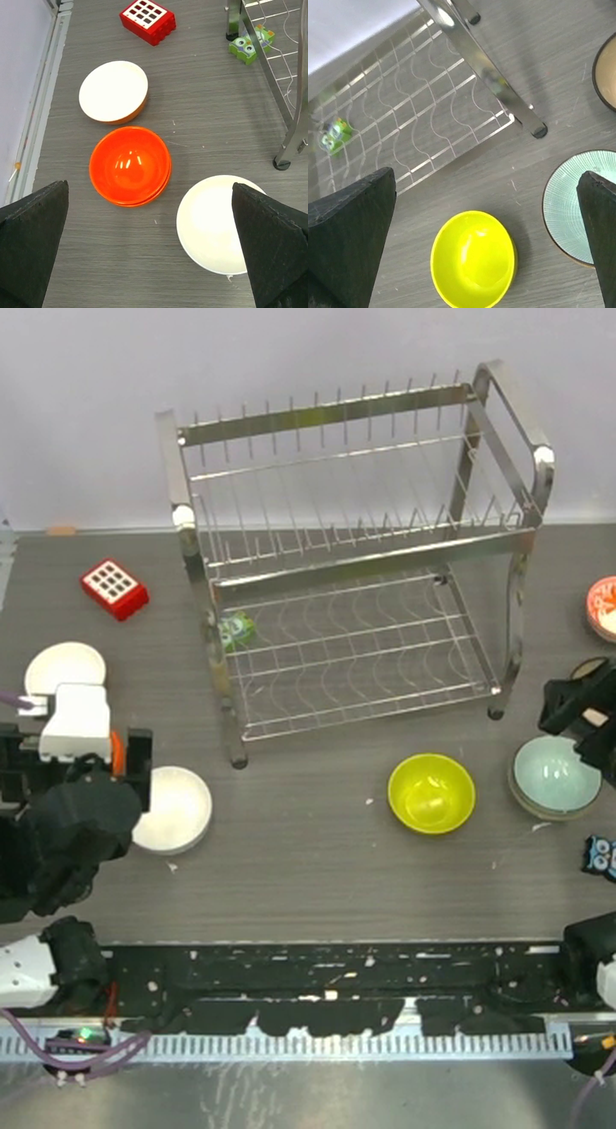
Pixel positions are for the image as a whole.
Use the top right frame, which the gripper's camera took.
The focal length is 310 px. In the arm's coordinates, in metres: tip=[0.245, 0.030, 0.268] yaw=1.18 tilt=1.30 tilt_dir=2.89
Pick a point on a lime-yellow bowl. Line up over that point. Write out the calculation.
Lime-yellow bowl: at (472, 258)
Going straight down, the gripper lands at: (588, 230)
Error right in the picture ≈ -0.149 m
Error up in the picture ≈ -0.030 m
Picture right, in the arm's axes = (cos(yaw), sin(yaw)) = (cos(1.18), sin(1.18)) = (0.381, 0.925)
Picture up, in the arm's axes = (-sin(yaw), cos(yaw)) = (-0.925, 0.381)
Move = error right × picture right + error up × picture up = -0.149 × (0.381, 0.925) + (-0.030) × (-0.925, 0.381) = (-0.029, -0.149) m
New position = tip + move = (0.245, 0.030) + (-0.029, -0.149) = (0.216, -0.119) m
Length of the move = √((-0.029)² + (-0.149)²) = 0.152 m
Lined up before moving (within 0.02 m)? 0.152 ≥ 0.02, so no
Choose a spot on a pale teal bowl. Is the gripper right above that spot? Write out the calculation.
Pale teal bowl: at (568, 203)
Going straight down, the gripper lands at: (588, 230)
Error right in the picture ≈ -0.011 m
Error up in the picture ≈ 0.024 m
Picture right, in the arm's axes = (cos(yaw), sin(yaw)) = (cos(1.18), sin(1.18)) = (0.381, 0.925)
Picture up, in the arm's axes = (-sin(yaw), cos(yaw)) = (-0.925, 0.381)
Move = error right × picture right + error up × picture up = -0.011 × (0.381, 0.925) + 0.024 × (-0.925, 0.381) = (-0.026, -0.001) m
New position = tip + move = (0.245, 0.030) + (-0.026, -0.001) = (0.219, 0.029) m
Length of the move = √((-0.026)² + (-0.001)²) = 0.026 m
Lined up (within 0.02 m)? 0.026 ≥ 0.02, so no
